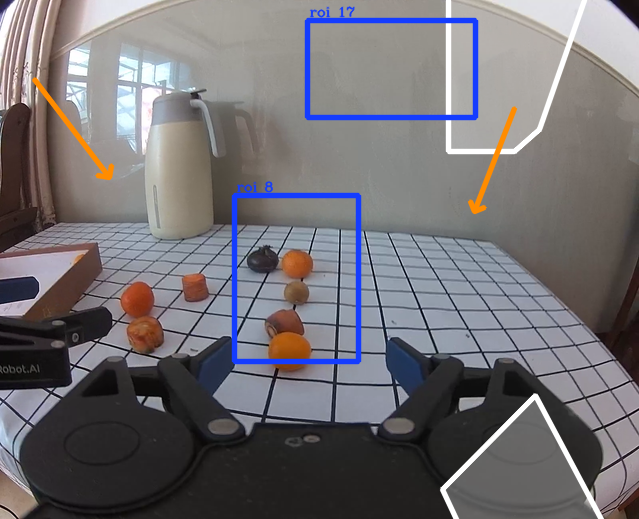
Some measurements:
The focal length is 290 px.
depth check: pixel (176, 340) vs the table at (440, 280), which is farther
the table at (440, 280)
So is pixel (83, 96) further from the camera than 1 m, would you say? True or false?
false
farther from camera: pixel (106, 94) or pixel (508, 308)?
pixel (106, 94)
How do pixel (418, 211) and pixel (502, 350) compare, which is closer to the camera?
pixel (502, 350)
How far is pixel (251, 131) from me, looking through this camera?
roughly 0.558 m
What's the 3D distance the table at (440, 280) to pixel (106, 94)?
roughly 0.865 m
